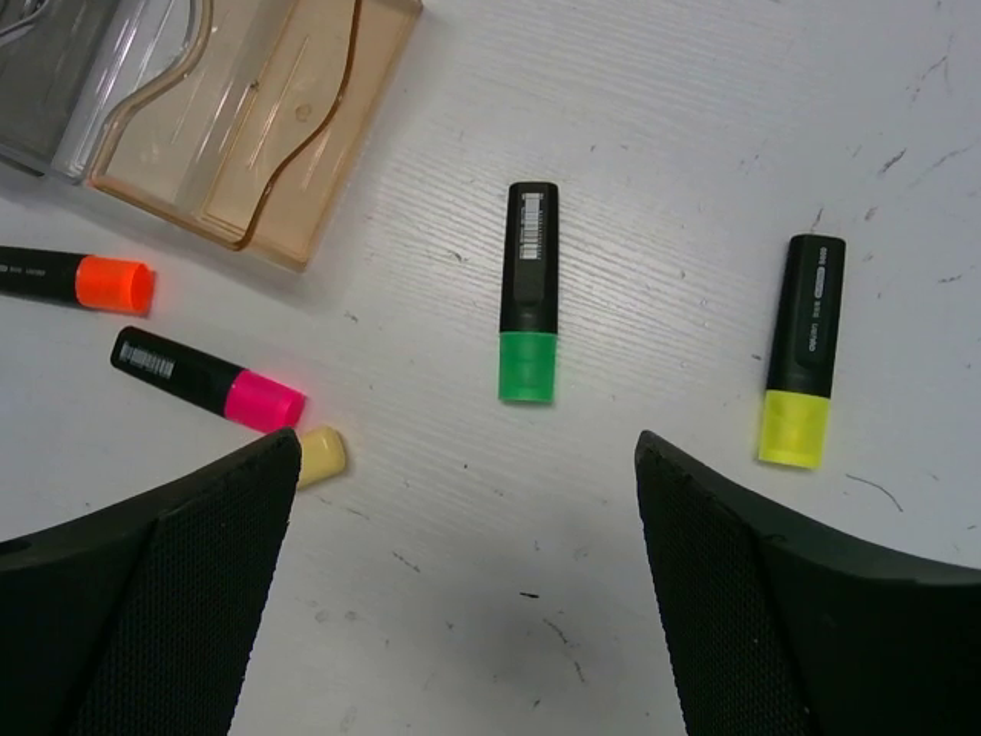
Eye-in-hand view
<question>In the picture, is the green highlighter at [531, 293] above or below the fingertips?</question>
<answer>above</answer>
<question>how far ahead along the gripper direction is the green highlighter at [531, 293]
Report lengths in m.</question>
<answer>0.125</answer>
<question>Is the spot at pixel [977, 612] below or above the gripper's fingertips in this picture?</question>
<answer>below</answer>
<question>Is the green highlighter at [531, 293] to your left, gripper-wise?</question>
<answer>no</answer>
